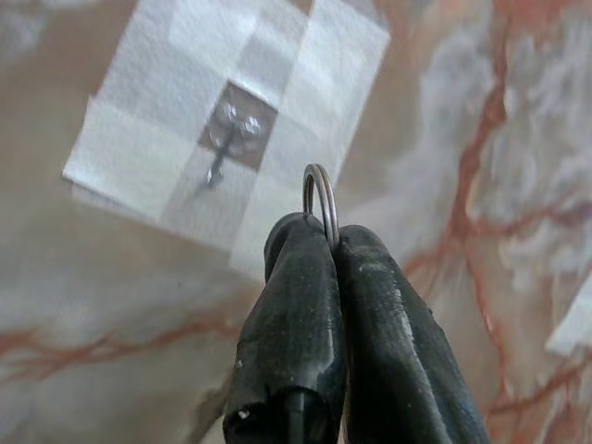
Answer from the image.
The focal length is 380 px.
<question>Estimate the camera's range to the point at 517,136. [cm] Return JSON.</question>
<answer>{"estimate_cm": 19.7}</answer>
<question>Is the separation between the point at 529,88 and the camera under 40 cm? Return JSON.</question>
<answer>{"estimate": true}</answer>
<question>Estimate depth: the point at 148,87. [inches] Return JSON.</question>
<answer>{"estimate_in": 4.8}</answer>
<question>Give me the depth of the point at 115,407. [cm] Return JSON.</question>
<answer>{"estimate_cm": 16.0}</answer>
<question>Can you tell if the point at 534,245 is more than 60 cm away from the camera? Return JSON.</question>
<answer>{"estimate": false}</answer>
